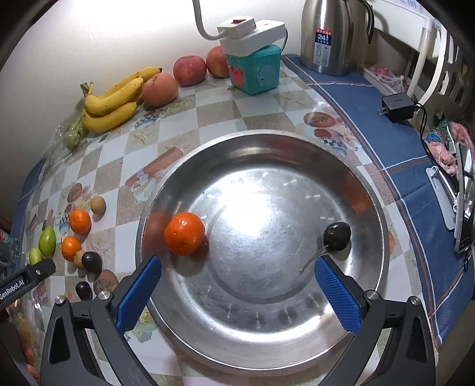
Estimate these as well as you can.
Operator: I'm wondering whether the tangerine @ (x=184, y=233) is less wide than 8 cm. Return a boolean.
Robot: True
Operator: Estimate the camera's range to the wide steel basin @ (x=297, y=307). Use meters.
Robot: The depth is 0.139 m.
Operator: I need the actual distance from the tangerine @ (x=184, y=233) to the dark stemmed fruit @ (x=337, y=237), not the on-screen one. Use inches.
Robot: Just about 5.3 in.
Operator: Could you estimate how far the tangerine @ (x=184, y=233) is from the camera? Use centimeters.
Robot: 14.6 cm from the camera.
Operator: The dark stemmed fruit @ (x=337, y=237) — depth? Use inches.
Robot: Somewhere near 5.7 in.
